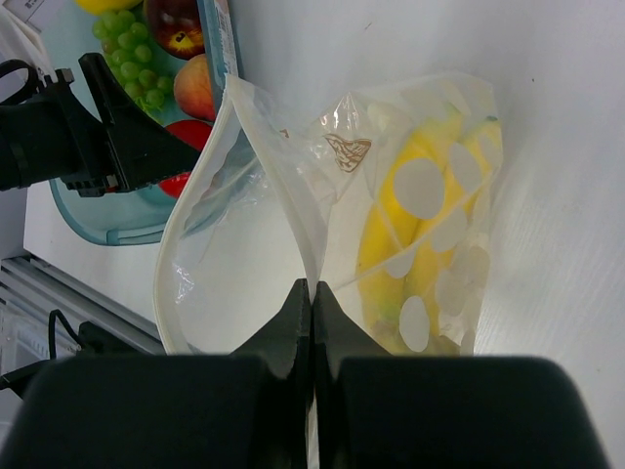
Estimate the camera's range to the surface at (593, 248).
About 29.6 cm
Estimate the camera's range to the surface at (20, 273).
About 61.8 cm
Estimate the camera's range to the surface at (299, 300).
About 11.8 cm
